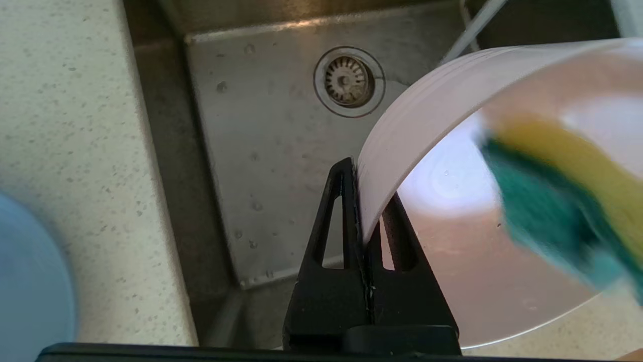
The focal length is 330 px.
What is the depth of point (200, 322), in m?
0.28
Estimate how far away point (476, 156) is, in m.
0.16
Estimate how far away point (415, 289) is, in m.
0.08
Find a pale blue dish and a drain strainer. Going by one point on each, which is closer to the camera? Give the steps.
Pale blue dish: at (38, 323), depth ~ 21.2 cm
Drain strainer: at (349, 74), depth ~ 52.3 cm
Compare the depths: 21.2 < 52.3
Answer: pale blue dish
